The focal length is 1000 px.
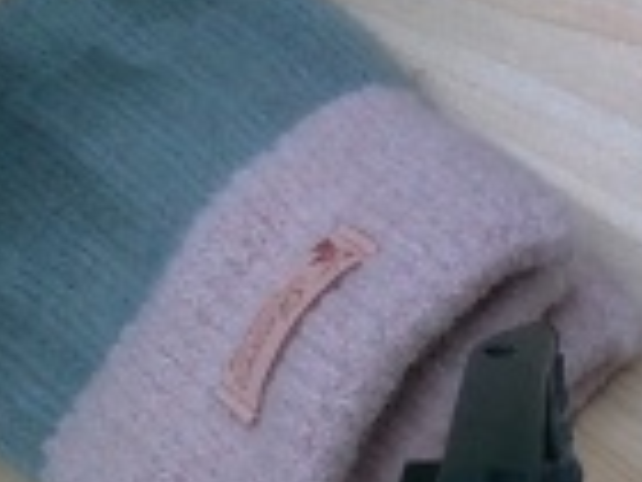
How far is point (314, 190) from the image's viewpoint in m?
0.16

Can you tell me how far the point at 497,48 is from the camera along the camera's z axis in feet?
0.68

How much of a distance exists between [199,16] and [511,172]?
0.10 meters

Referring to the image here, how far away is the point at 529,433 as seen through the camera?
0.08 meters

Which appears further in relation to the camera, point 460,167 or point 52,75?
point 52,75

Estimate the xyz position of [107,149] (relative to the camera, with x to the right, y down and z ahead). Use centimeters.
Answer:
(-4.0, -1.8, 21.8)

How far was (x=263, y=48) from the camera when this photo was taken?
0.22 metres

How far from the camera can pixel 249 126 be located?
20.8 centimetres

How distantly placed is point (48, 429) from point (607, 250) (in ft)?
0.34

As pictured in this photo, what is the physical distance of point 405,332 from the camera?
0.14 m

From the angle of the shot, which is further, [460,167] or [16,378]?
[16,378]

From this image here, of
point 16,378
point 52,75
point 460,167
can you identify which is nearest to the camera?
point 460,167

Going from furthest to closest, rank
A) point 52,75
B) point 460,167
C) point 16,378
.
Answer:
point 52,75 > point 16,378 > point 460,167

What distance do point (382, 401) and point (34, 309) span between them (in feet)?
0.28

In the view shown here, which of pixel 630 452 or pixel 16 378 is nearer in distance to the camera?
pixel 630 452

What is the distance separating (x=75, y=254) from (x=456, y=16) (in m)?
0.09

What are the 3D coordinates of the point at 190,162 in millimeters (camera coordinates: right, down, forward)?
(-24, -15, 209)

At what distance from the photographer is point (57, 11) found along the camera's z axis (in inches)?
9.48

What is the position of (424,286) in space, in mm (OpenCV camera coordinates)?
(15, 6, 142)

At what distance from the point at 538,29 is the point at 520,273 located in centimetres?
7.8

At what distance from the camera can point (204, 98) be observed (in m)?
0.22

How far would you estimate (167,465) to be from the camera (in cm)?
15.6
